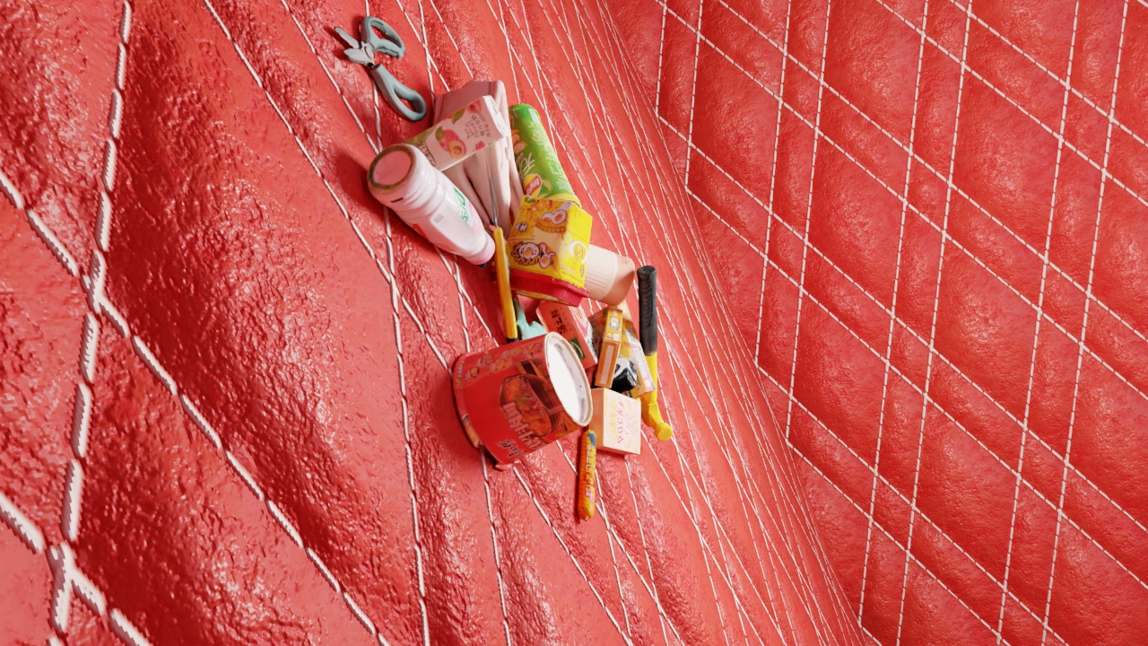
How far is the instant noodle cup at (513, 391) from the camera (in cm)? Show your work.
Opposite edges: (460, 421), (587, 378)
True span parallel to the image plane ≈ 14.7 cm
Span in pixels = √((587 − 460)² + (421 − 378)²) = 134 px
Focal length ≈ 820 px
Depth = focal length × true span ÷ span in pixels = 820 × 14.7 ÷ 134 = 90.0 cm
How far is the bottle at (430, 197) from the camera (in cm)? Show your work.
Opposite edges: (377, 154), (487, 261)
True span parallel to the image plane ≈ 17.2 cm
Span in pixels = √((487 − 377)² + (261 − 154)²) = 153 px
Depth = focal length × true span ÷ span in pixels = 820 × 17.2 ÷ 153 = 92.2 cm
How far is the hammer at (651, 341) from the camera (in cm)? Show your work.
Opposite edges: (641, 266), (659, 440)
True span parallel to the image plane ≈ 28.5 cm
Span in pixels = √((659 − 641)² + (440 − 266)²) = 175 px
Depth = focal length × true span ÷ span in pixels = 820 × 28.5 ÷ 175 = 133.5 cm
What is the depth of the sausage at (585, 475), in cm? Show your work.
Opposite edges: (589, 429), (585, 521)
True span parallel to the image plane ≈ 12.2 cm
Span in pixels = √((589 − 585)² + (521 − 429)²) = 92 px
Depth = focal length × true span ÷ span in pixels = 820 × 12.2 ÷ 92 = 108.7 cm
